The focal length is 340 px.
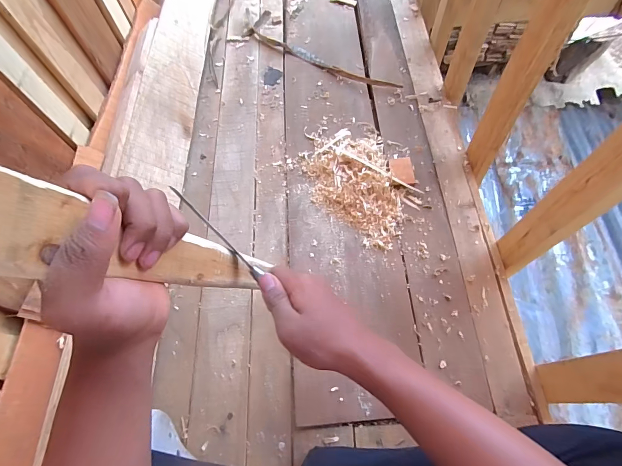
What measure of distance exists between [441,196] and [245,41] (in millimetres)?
642

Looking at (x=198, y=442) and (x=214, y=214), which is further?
(x=214, y=214)

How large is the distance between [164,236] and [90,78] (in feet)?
1.96

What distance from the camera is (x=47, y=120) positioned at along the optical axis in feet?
1.74

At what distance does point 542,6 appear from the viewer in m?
0.44

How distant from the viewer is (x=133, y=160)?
2.040 ft

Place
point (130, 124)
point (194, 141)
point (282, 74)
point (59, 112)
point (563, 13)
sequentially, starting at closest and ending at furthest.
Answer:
1. point (563, 13)
2. point (59, 112)
3. point (130, 124)
4. point (194, 141)
5. point (282, 74)

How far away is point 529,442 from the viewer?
0.885ft

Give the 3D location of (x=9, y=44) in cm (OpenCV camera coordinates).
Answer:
(-42.2, -26.4, 47.2)

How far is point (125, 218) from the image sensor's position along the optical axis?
206mm

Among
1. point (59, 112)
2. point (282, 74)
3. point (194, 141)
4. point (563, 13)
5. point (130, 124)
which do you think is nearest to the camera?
point (563, 13)

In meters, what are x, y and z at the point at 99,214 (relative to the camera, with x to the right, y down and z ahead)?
(-0.110, -0.009, 0.175)

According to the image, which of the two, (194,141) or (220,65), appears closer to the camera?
(194,141)

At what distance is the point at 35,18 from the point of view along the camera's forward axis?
1.729 ft

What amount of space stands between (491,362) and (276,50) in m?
0.82

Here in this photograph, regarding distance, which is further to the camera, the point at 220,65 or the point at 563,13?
the point at 220,65

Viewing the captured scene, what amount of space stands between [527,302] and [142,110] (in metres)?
1.15

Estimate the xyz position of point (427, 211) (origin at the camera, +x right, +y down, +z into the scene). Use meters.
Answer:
(0.215, -0.039, 0.628)

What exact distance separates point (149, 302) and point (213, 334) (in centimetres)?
35.2

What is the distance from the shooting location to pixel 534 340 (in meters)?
1.01

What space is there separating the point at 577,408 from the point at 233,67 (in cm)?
129.5

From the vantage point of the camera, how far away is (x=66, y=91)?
0.58 m

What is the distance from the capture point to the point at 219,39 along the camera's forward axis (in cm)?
88.9
